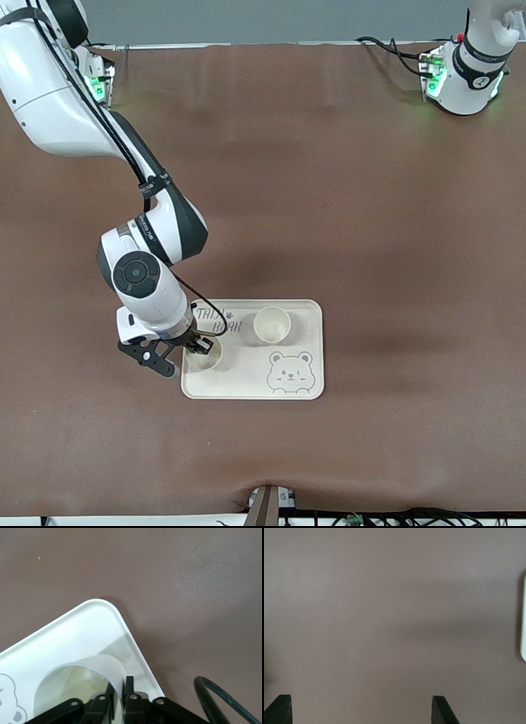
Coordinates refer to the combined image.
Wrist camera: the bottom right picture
**The spot at pixel (442, 597) closer than 80 centimetres to the lens?
(A) Yes
(B) No**
(A)

**camera to the table at pixel (362, 715) distance pls
(A) 56.0 centimetres
(B) 100.2 centimetres**
(A)

**How far from the table at pixel (362, 715) is the spot at pixel (332, 591)?
(A) 134.3 centimetres
(B) 62.9 centimetres
(C) 29.5 centimetres
(D) 13.8 centimetres**
(C)

**The spot at pixel (503, 661) is how far from the camera?
(A) 57.2 centimetres
(B) 139.6 centimetres
(C) 89.3 centimetres
(D) 36.6 centimetres**
(A)

**Compute the depth of the spot at pixel (377, 601) in camera coordinates.
(A) 52.1 centimetres
(B) 204.1 centimetres
(C) 103.1 centimetres**
(A)

**how far away is the spot at pixel (442, 597) from the spot at pixel (425, 667)
(A) 16.4 centimetres
(B) 8.7 centimetres**
(A)

**Along the viewing direction, how far away is the spot at pixel (332, 591)?
(A) 71.4 centimetres
(B) 36.1 centimetres
(C) 100.4 centimetres
(D) 50.7 centimetres**
(D)

